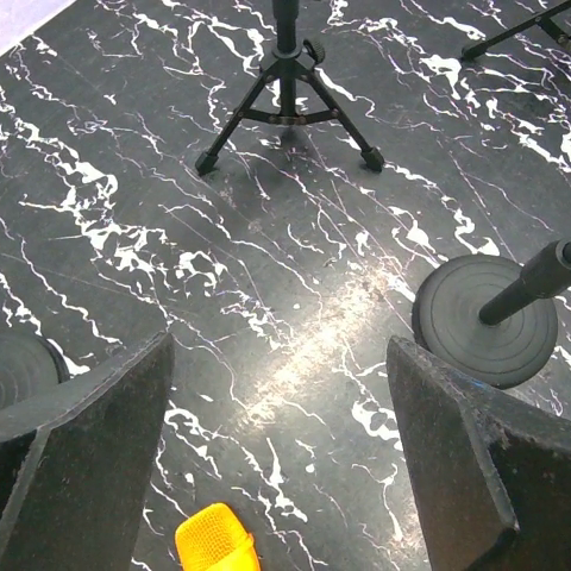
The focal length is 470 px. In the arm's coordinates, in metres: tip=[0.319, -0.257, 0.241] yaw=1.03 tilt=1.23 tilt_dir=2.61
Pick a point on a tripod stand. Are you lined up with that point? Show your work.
Tripod stand: pixel (292, 62)
Going straight down, the gripper lands at: (288, 414)
Offset right in the image ~ 0.002 m
Offset up in the image ~ 0.246 m
Image right, in the arm's axes = (cos(yaw), sin(yaw)) = (cos(1.03), sin(1.03)) = (0.515, 0.857)
Image up, in the arm's axes = (-sin(yaw), cos(yaw)) = (-0.857, 0.515)
Move = offset right * image right + offset up * image up = 0.002 * (0.515, 0.857) + 0.246 * (-0.857, 0.515) = (-0.210, 0.128) m
Goal = tip + move = (0.319, -0.257) + (-0.210, 0.128) = (0.109, -0.129) m
Distance to move = sqrt((-0.210)**2 + 0.128**2) = 0.246 m
Lined up (within 0.02 m)? 0.246 >= 0.02, so no
